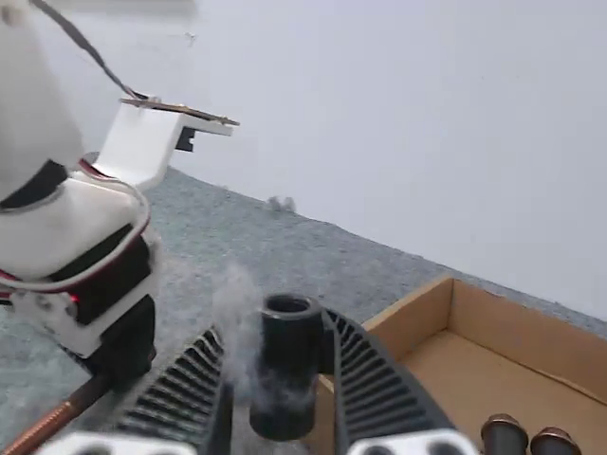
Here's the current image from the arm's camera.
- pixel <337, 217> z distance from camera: 46.3 centimeters
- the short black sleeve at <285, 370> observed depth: 11.0 centimeters
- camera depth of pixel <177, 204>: 47.6 centimeters
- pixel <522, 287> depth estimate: 37.3 centimeters
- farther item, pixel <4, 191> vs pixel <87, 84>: pixel <87, 84>
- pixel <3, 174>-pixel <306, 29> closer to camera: pixel <3, 174>
